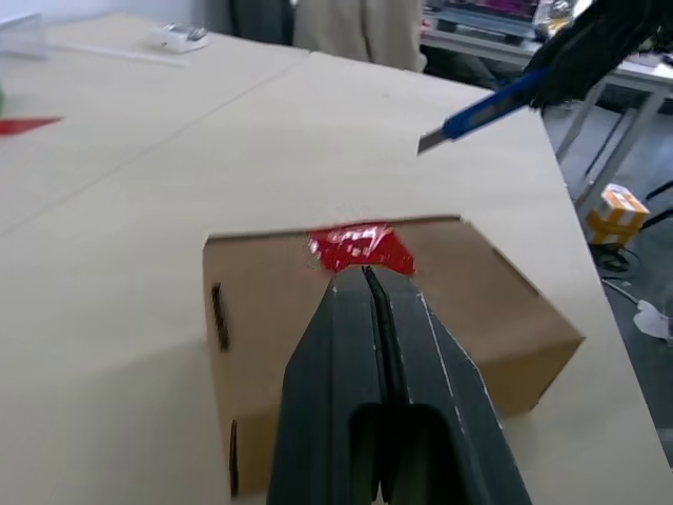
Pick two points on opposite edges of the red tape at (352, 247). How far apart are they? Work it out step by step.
True size ≈ 4.6 cm
Edges: (309, 246), (408, 249)
Size in pixels = √((408 − 309)² + (249 − 246)²) = 99 px
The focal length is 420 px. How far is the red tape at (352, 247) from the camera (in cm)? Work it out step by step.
Depth = focal length × true size / size in pixels = 420 × 4.6 / 99 = 19.5 cm
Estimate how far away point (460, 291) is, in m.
0.179
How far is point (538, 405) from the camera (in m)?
0.199
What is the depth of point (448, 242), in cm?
20.6
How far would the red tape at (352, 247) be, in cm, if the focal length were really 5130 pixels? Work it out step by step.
Depth = focal length × true size / size in pixels = 5130 × 4.6 / 99 = 238.4 cm
